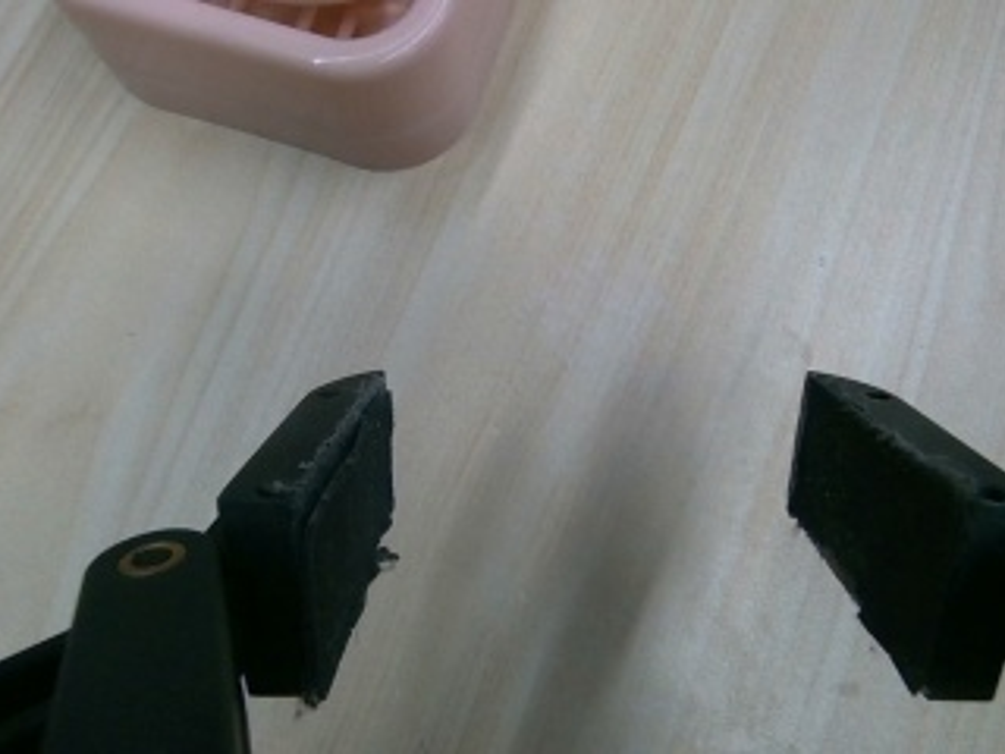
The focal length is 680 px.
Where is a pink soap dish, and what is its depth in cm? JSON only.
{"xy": [340, 76], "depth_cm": 12.0}
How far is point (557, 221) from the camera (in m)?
0.149
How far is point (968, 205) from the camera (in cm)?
15.2
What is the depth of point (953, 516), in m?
0.068
